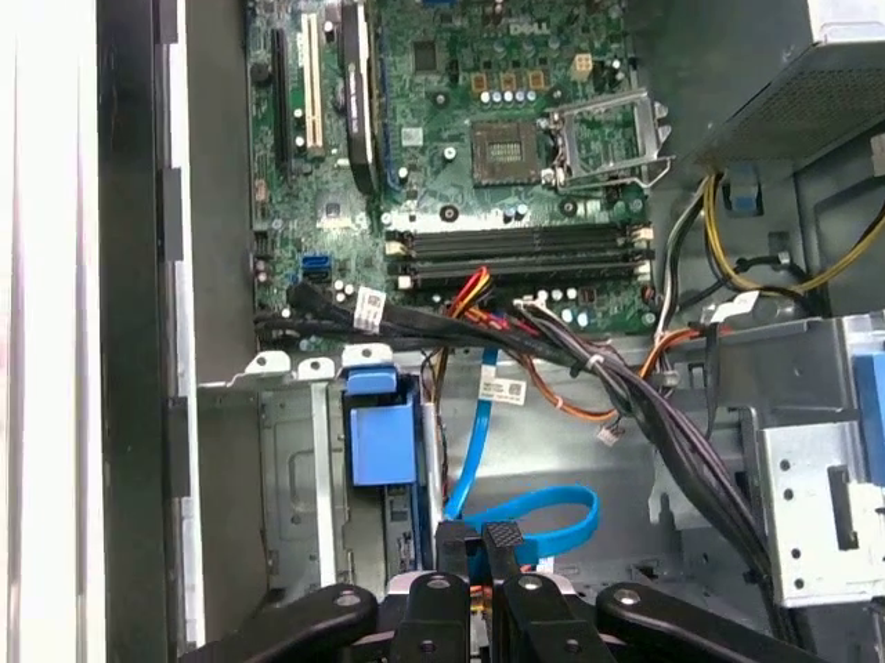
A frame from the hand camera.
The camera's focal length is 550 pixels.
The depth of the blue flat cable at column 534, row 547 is 16.2 centimetres.
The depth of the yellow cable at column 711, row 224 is 32.3 centimetres.
